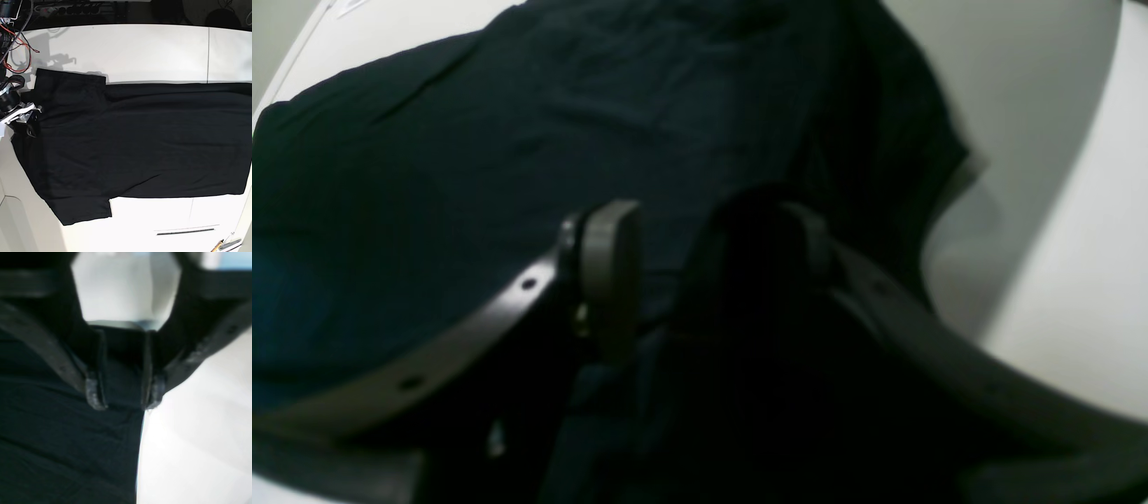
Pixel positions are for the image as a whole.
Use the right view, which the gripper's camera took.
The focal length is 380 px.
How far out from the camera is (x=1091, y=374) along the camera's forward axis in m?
0.130

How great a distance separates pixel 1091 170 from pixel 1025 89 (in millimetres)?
46

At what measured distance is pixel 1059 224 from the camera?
0.487 feet

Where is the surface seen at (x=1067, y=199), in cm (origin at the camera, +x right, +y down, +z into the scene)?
(14.5, -2.1, 15.0)

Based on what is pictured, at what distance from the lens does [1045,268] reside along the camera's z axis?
14.5 cm

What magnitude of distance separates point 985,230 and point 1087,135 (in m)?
0.059

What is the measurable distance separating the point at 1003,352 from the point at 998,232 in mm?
48

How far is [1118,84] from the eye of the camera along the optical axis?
0.521 ft

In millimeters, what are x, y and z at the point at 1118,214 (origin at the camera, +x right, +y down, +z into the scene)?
(158, -15, 143)

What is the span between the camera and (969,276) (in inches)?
5.98

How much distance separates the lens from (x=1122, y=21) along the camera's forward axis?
16.6cm

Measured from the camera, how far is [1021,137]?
164 mm

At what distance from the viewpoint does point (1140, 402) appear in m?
0.124

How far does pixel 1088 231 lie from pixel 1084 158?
0.106ft
